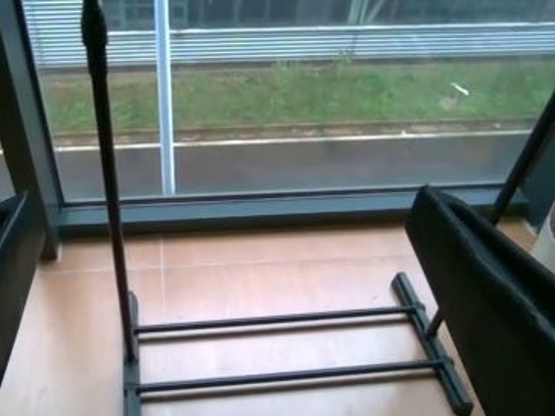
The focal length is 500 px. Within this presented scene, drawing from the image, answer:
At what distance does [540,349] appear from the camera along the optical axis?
5.25 inches

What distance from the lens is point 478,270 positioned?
0.160 metres

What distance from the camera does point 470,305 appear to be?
163 millimetres

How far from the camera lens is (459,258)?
169mm

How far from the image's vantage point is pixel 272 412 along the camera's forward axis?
870mm
